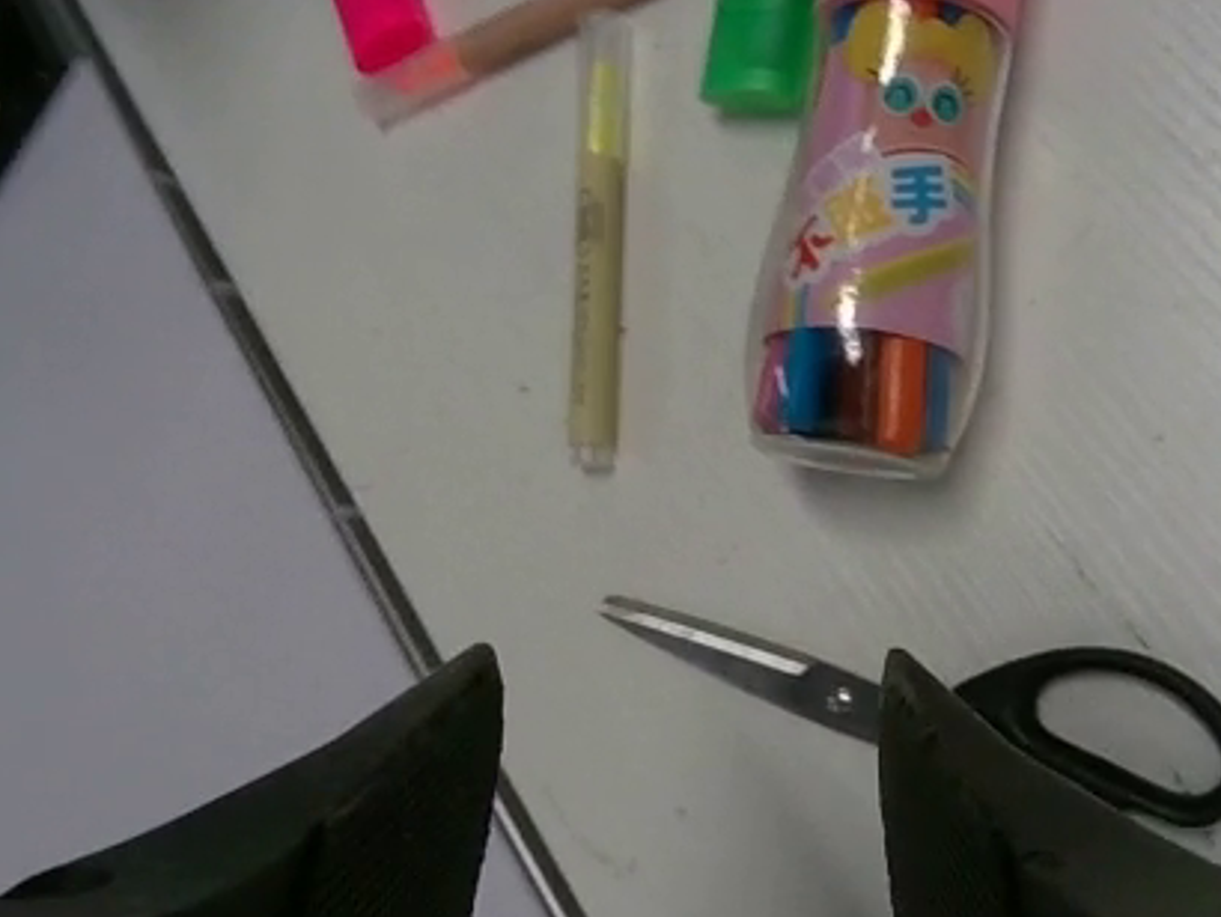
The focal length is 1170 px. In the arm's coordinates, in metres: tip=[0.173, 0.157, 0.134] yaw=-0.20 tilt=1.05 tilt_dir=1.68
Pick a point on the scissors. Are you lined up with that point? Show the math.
Scissors: pixel (784, 677)
Spot straight below the gripper: (970, 665)
Gap right in the picture ≈ -0.044 m
Gap up in the picture ≈ -0.003 m
Picture right, in the arm's axes = (cos(yaw), sin(yaw)) = (cos(-0.20), sin(-0.20)) = (0.980, -0.199)
Picture up, in the arm's axes = (-sin(yaw), cos(yaw)) = (0.199, 0.980)
Move = gap right × picture right + gap up × picture up = -0.044 × (0.980, -0.199) + (-0.003) × (0.199, 0.980) = (-0.044, 0.006) m
New position = tip + move = (0.173, 0.157) + (-0.044, 0.006) = (0.129, 0.163) m
Length of the move = √((-0.044)² + 0.006²) = 0.044 m
Lined up (within 0.02 m)? 0.044 ≥ 0.02, so no
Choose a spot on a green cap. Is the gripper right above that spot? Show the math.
Green cap: pixel (757, 69)
Spot straight below the gripper: (970, 665)
Gap right in the picture ≈ -0.044 m
Gap up in the picture ≈ 0.139 m
Picture right, in the arm's axes = (cos(yaw), sin(yaw)) = (cos(-0.20), sin(-0.20)) = (0.980, -0.199)
Picture up, in the arm's axes = (-sin(yaw), cos(yaw)) = (0.199, 0.980)
Move = gap right × picture right + gap up × picture up = -0.044 × (0.980, -0.199) + 0.139 × (0.199, 0.980) = (-0.015, 0.145) m
New position = tip + move = (0.173, 0.157) + (-0.015, 0.145) = (0.158, 0.302) m
Length of the move = √((-0.015)² + 0.145²) = 0.146 m
Lined up (within 0.02 m)? 0.146 ≥ 0.02, so no
